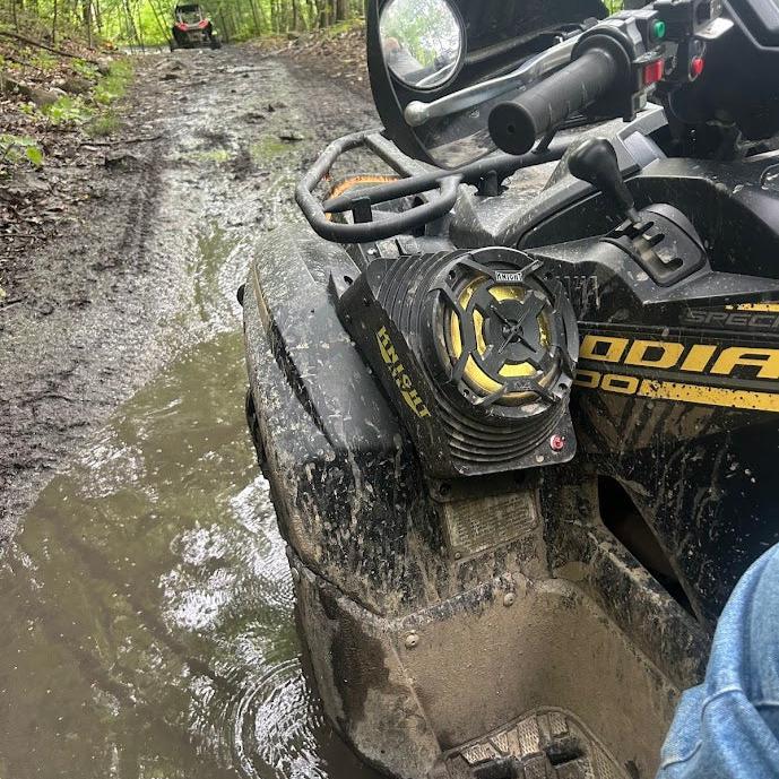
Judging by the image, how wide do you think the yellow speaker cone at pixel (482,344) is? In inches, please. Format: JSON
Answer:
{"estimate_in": 4.5}
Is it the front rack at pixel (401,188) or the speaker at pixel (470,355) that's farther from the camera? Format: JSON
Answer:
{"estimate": "front rack"}
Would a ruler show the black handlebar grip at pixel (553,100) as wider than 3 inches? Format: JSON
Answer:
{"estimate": false}
